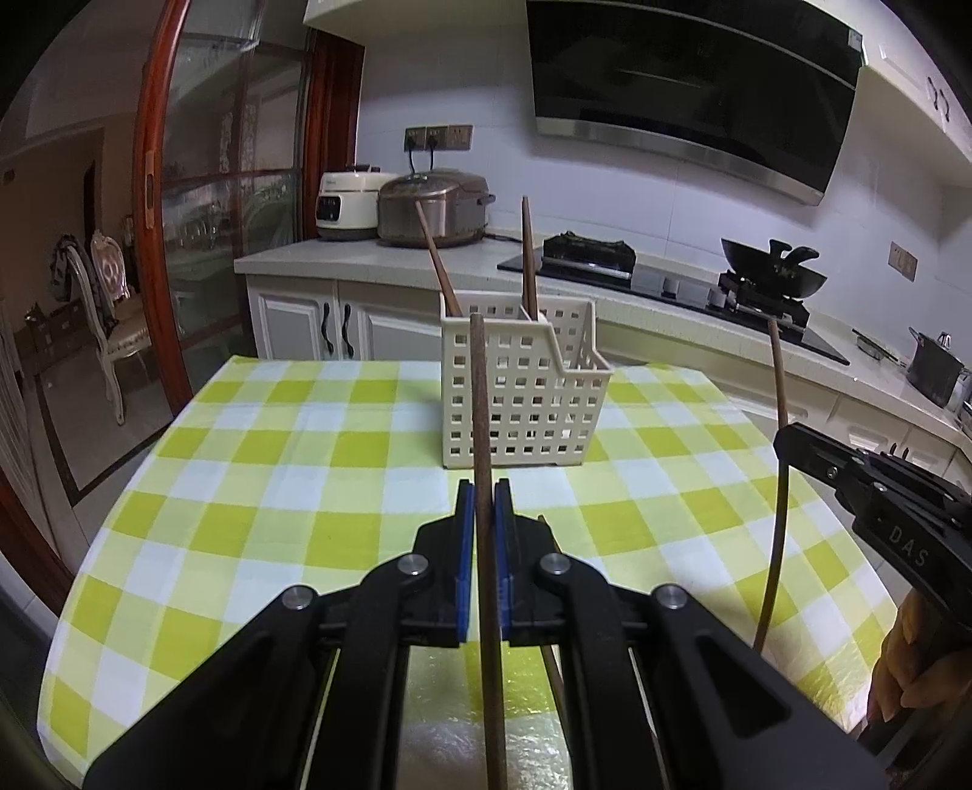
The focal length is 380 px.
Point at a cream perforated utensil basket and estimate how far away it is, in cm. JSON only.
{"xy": [548, 371], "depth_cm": 30.2}
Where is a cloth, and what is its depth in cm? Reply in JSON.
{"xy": [291, 473], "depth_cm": 32.1}
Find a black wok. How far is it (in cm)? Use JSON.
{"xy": [777, 275], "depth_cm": 60.2}
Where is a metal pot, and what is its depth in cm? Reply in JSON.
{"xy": [454, 199], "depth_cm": 85.0}
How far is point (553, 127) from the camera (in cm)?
87.3
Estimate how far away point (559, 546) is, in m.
0.280
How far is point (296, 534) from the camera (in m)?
0.262
